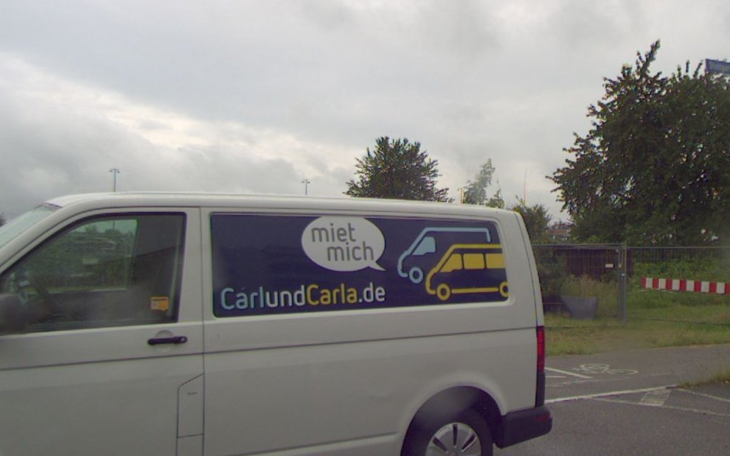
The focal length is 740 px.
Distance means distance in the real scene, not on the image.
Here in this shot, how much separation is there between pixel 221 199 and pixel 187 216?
22 cm

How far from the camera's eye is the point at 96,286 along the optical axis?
397 centimetres

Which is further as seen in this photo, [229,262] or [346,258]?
[346,258]

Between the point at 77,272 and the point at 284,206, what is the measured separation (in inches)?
46.5

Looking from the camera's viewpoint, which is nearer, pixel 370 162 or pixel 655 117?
pixel 655 117

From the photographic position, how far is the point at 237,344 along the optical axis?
4171 millimetres

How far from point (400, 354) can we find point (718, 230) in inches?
1372

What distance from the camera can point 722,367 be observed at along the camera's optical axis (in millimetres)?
9082

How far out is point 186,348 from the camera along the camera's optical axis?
13.3ft

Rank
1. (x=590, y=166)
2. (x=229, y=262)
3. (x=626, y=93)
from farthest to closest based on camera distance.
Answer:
(x=590, y=166) → (x=626, y=93) → (x=229, y=262)

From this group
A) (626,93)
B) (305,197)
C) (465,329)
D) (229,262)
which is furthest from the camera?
(626,93)

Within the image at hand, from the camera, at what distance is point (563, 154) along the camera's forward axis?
41.9m

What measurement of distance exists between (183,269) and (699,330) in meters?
11.9

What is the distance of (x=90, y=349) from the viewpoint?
12.6 ft

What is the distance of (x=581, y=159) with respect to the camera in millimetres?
42011

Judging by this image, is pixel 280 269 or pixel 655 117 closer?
pixel 280 269

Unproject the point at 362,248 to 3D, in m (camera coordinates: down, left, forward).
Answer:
(0.12, 0.02, 4.56)

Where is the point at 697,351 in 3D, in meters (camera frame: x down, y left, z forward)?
(1.84, -5.12, 10.92)

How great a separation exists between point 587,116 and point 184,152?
121 ft

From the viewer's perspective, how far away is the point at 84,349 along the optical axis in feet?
12.5

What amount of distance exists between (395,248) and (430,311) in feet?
1.50

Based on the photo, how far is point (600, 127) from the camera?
37355 mm

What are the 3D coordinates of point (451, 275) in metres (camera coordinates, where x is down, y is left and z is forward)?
(0.30, -0.58, 4.85)
